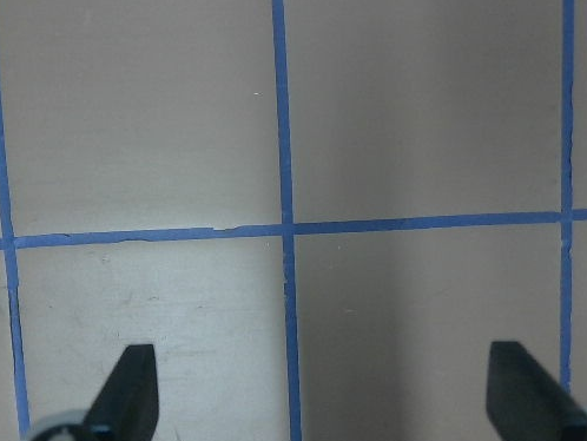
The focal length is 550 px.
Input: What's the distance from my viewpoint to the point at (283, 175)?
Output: Approximately 461 millimeters
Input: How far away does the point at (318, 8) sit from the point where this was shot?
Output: Approximately 455 millimeters
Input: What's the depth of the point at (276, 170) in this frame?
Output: Approximately 461 millimeters
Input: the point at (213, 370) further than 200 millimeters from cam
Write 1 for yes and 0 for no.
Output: 1
